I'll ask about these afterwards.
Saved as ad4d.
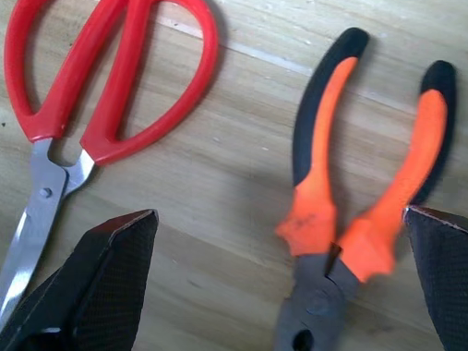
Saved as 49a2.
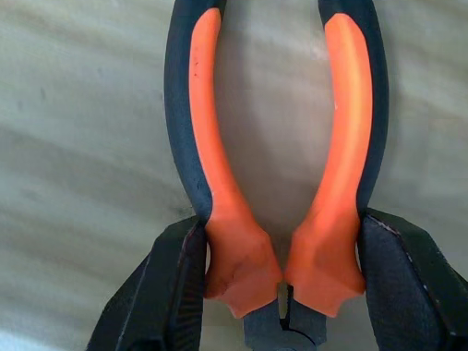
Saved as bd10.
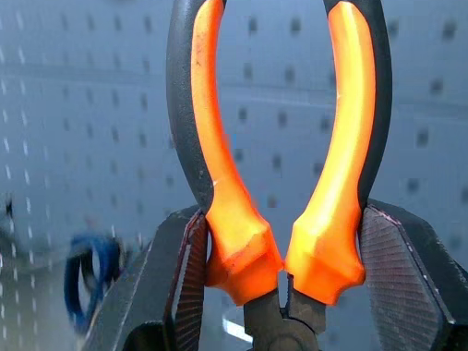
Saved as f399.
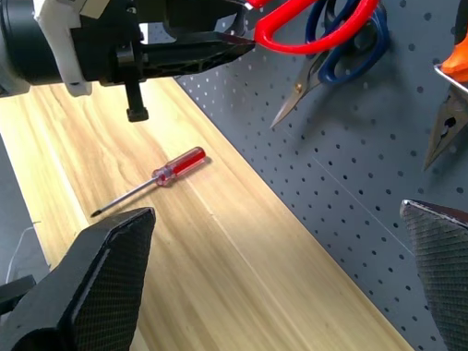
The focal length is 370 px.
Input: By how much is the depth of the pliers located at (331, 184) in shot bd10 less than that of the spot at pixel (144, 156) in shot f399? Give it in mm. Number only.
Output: 448
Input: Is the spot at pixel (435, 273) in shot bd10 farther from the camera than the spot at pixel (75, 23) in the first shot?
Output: nope
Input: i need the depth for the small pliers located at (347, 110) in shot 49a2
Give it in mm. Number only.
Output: 92
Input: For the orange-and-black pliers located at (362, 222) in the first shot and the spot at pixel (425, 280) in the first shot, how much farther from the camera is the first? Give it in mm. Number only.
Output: 38
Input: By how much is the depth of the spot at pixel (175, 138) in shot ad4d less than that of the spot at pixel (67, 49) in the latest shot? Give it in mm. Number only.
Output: 57
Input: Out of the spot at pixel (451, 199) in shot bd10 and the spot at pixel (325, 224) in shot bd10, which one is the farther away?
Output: spot at pixel (451, 199) in shot bd10
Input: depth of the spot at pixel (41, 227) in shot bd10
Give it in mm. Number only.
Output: 321
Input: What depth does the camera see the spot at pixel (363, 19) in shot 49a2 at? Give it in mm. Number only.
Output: 94
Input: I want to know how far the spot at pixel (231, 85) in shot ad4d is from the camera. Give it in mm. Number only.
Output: 156
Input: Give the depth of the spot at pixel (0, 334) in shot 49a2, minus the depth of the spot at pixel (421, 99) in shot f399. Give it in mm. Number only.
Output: -190
